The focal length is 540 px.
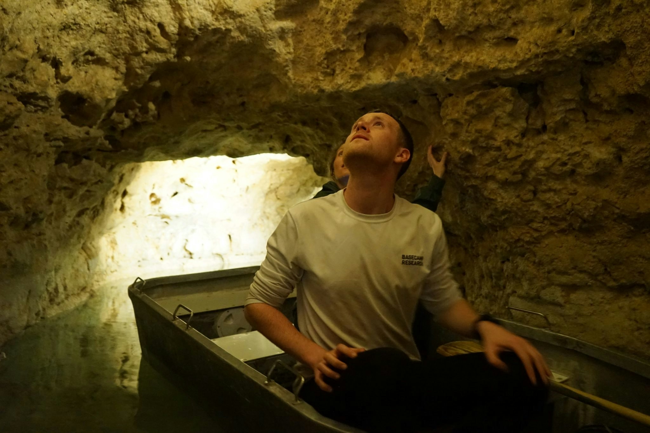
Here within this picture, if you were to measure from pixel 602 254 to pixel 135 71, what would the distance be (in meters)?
2.43

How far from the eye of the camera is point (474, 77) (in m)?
2.36

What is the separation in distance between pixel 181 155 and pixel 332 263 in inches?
109

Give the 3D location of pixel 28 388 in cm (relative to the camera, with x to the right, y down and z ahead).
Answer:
(-141, 82, 259)

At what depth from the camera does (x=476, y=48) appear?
2324mm

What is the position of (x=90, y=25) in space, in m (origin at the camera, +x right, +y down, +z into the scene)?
(-1.17, -0.96, 2.71)

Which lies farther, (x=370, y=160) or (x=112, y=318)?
(x=112, y=318)

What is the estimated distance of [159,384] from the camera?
2684 mm

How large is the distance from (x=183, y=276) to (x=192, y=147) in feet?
3.59

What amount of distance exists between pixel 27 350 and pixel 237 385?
185 cm

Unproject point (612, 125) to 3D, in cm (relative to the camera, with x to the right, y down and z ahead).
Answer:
(111, -35, 210)

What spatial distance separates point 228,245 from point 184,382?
4033 millimetres

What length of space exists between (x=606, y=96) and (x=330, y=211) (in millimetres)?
1232

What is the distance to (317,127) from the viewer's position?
3570 mm

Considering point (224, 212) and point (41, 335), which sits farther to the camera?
point (224, 212)

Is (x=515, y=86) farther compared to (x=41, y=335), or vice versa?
(x=41, y=335)

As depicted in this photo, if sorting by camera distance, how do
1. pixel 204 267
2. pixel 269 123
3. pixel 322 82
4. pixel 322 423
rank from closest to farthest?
pixel 322 423 < pixel 322 82 < pixel 269 123 < pixel 204 267

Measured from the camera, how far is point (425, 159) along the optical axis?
9.25 feet

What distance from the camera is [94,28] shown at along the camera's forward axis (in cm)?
273

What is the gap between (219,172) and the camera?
6234mm

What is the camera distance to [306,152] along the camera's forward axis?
402 cm

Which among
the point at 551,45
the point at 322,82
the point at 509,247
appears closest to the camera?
the point at 551,45

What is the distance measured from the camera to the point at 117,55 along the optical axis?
284 cm
